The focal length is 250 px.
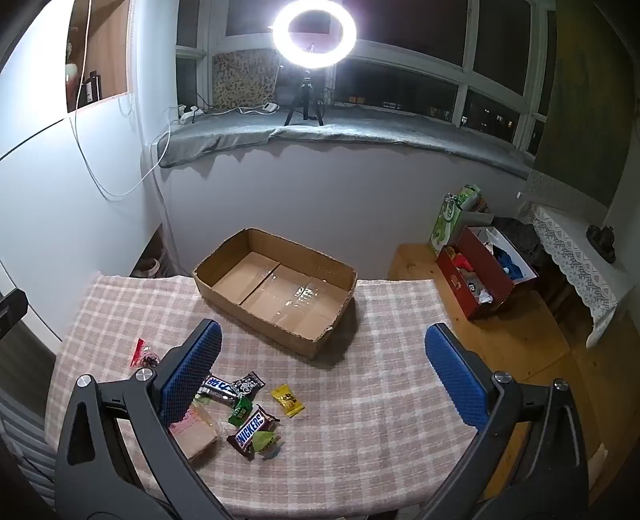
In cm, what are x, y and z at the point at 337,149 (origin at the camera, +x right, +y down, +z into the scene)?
(5.2, -32.3, 72.1)

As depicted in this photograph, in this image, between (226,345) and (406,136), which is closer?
(226,345)

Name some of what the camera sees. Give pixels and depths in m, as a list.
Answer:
- red-ended packet [142,353]: 0.313 m
- green bag [452,218]: 0.828 m
- checked tablecloth [380,400]: 0.309 m
- blue-wrapped bar [218,387]: 0.290 m
- green candy [239,412]: 0.268 m
- tripod [307,93]: 0.697 m

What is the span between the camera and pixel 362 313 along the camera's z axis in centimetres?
43.4

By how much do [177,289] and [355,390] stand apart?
379mm

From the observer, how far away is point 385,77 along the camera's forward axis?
1.157 meters

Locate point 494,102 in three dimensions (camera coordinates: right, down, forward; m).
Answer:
(1.258, -1.098, 1.206)

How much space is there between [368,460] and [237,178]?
0.808m

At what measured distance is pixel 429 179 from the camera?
2.633 ft

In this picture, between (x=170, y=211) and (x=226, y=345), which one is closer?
(x=226, y=345)

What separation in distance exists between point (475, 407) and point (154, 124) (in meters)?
1.017

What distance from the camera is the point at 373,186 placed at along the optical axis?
0.815 meters

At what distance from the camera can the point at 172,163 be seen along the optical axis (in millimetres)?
676

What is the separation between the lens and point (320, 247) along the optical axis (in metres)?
0.968

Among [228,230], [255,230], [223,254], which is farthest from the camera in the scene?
[228,230]

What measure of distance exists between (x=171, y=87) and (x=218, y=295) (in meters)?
0.911

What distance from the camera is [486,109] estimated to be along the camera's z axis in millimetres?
1251

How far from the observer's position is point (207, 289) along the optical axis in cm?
38.4
